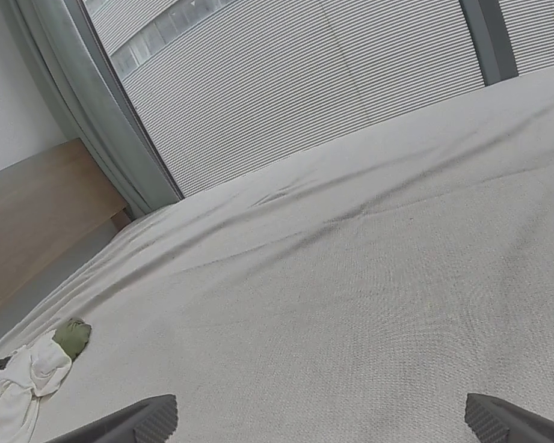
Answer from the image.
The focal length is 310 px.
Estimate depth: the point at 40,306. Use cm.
around 82.6 centimetres

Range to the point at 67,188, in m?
around 1.181 metres

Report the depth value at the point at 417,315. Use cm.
around 20.3 centimetres

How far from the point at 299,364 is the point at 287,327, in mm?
around 47 millimetres

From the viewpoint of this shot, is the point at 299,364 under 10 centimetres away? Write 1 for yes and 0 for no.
0

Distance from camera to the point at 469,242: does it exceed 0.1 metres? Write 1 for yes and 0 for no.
1

